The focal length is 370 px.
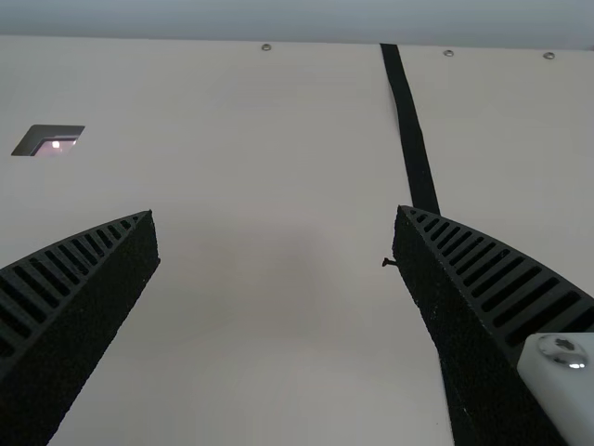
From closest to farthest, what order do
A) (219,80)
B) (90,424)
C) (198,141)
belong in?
(90,424) → (198,141) → (219,80)

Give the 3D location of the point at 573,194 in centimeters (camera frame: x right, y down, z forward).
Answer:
(27.4, -2.8, 35.8)

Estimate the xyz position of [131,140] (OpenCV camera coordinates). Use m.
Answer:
(-0.183, -0.090, 0.399)

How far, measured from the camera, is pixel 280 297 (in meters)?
0.289

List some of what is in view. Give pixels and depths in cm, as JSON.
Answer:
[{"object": "black strip", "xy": [410, 130], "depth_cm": 41.1}]

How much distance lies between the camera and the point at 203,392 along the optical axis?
246mm

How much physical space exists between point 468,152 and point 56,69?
0.532m

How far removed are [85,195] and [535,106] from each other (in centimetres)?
52.1

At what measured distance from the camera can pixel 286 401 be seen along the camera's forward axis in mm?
244

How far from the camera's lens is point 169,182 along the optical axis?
362 mm

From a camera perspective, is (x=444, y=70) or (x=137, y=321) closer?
(x=137, y=321)

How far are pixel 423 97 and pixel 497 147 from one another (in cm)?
11.0

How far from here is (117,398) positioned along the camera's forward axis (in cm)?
24.3

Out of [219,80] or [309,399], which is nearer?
[309,399]

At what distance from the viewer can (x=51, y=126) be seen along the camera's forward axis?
0.414 metres

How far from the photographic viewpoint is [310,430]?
9.20 inches

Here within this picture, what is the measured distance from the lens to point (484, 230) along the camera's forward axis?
330mm

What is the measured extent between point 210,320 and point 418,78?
1.304 feet
